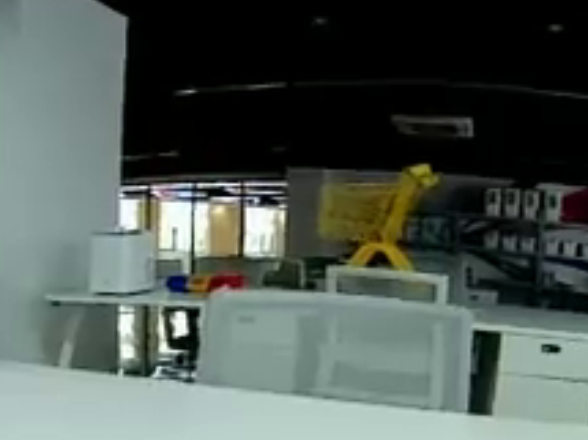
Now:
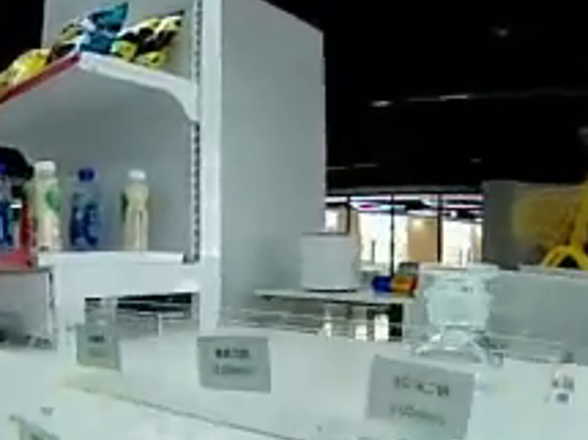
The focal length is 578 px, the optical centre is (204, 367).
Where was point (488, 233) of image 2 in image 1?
[292, 221]
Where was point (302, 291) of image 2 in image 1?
[92, 295]
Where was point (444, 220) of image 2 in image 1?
[247, 206]
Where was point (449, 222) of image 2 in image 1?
[252, 209]
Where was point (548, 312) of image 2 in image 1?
[364, 344]
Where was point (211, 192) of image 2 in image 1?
out of view
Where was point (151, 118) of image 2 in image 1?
out of view
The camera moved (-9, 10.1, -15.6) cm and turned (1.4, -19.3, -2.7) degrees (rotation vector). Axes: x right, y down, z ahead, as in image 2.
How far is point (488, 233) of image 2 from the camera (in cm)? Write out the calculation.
Match in image 1: (292, 221)
Lens distortion: too large to triangulate
Estimated depth ≈ 474.2 cm
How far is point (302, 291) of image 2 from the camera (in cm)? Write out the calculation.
Match in image 1: (92, 295)
Lens distortion: small
Corrected for the turn = (92, 295) rotated by (-1.4, 19.3, 2.7) degrees = (292, 309)
Disparity in y = 309 - 291 = 18 px
Pixels from centre = 309 - 367 = -58 px
Depth = (focal length · move down - pixels from centre · move ahead) / disparity = (578 · 10.1 - (-58) · (-15.6)) / 18 = (5837.8 - 904.8) / 18 = 4933 / 18 = 274.1 cm
